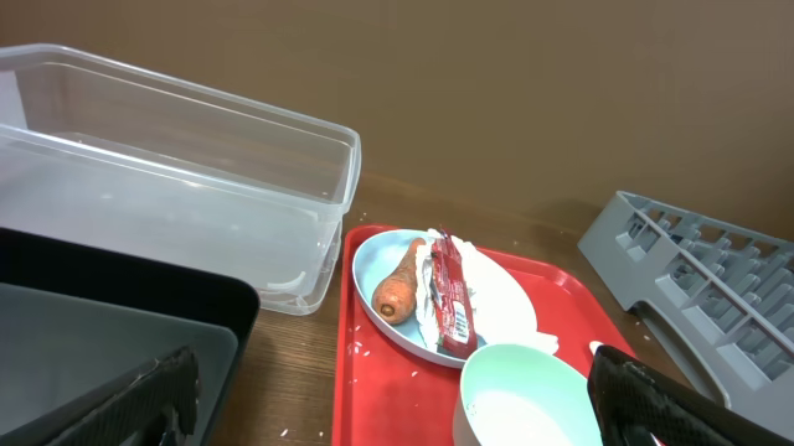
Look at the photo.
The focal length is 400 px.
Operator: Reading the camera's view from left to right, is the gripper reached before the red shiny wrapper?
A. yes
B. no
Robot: A
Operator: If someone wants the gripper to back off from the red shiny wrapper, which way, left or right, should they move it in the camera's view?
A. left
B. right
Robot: A
